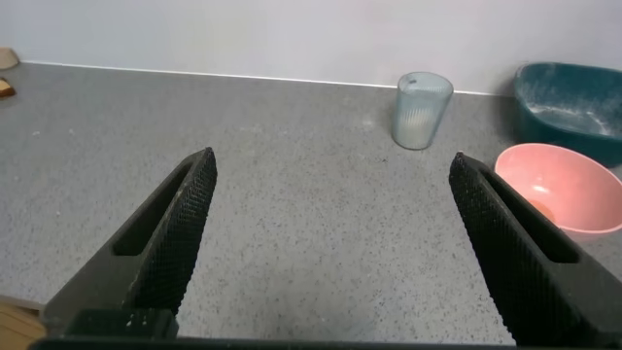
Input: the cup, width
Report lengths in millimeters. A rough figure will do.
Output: 78 millimetres.
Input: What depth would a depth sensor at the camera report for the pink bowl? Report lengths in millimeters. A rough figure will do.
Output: 434 millimetres.
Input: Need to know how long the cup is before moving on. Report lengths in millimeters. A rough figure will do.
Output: 128 millimetres.
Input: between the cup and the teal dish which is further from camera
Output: The teal dish.
